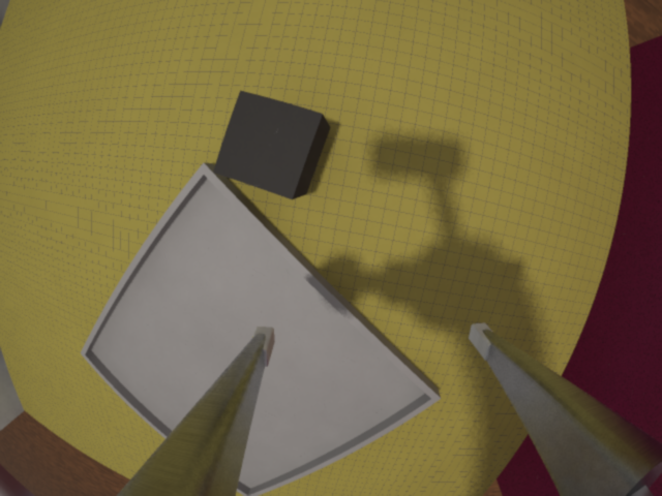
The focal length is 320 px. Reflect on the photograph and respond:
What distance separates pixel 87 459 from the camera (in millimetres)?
1340

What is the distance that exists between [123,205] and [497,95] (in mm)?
334

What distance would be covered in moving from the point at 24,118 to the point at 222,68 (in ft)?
0.970

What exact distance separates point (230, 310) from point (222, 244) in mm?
58

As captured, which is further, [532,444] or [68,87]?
[532,444]

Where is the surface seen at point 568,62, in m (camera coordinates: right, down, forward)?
(0.206, -0.161, 0.186)

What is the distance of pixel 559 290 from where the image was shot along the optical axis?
0.762 feet

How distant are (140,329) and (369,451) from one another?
0.270 meters

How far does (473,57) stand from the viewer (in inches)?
7.78

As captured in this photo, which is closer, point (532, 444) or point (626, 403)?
point (626, 403)

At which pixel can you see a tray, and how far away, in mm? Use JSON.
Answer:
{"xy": [214, 314], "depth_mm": 260}

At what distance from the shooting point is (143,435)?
0.321 metres

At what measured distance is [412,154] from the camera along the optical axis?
220mm

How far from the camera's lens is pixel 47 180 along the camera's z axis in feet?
0.824

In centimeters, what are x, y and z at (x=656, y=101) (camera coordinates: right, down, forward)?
(48.4, -21.8, 25.3)

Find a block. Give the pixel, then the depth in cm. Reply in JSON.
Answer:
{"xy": [272, 145], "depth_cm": 17.5}

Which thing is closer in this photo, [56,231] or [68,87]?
[68,87]

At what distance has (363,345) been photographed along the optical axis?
0.834 feet

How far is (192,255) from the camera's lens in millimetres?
249
